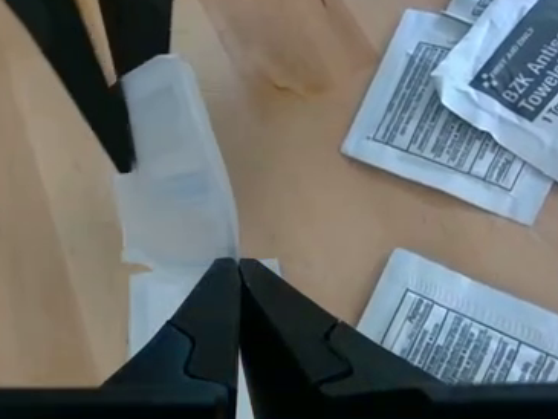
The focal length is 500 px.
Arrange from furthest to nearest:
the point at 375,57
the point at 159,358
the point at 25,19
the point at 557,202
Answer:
the point at 375,57
the point at 557,202
the point at 25,19
the point at 159,358

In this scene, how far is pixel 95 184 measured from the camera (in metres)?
0.183

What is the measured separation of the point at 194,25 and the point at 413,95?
0.280ft

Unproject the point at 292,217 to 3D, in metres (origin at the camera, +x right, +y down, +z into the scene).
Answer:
(0.004, 0.003, 0.162)

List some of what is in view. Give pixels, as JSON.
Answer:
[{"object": "packet", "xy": [176, 190]}]

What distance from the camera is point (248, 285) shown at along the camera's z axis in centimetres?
9.2

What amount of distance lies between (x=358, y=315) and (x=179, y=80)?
0.089m

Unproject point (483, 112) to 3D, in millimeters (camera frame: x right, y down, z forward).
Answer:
(56, -27, 150)

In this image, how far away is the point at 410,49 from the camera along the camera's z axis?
0.536ft

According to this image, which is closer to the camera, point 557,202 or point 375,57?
point 557,202

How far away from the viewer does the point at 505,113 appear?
149 millimetres

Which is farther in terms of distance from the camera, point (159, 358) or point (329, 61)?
point (329, 61)

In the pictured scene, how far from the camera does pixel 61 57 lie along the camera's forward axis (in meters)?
0.102

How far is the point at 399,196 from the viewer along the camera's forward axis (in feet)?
0.511

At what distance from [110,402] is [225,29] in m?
0.171

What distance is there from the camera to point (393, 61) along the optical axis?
16.4 cm

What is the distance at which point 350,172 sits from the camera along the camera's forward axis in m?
0.161
